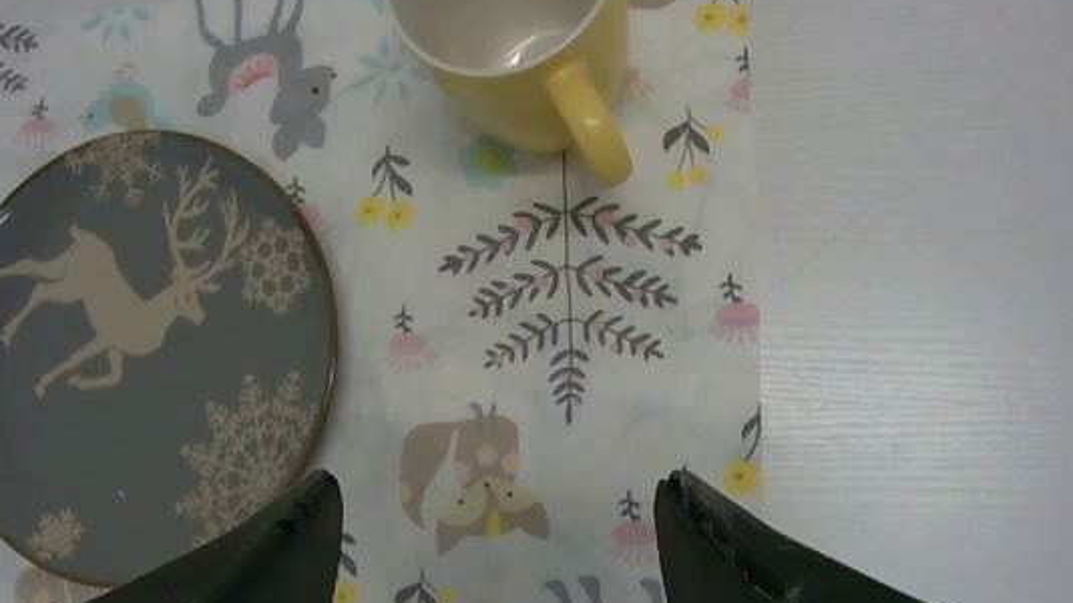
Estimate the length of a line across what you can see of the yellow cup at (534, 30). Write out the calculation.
Real size ≈ 7.6 cm
Edges: (400, 34), (625, 28)
Size in pixels = √((625 - 400)² + (34 - 28)²) = 225 px
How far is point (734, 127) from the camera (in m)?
0.329
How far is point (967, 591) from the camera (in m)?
0.294
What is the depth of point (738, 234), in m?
0.325
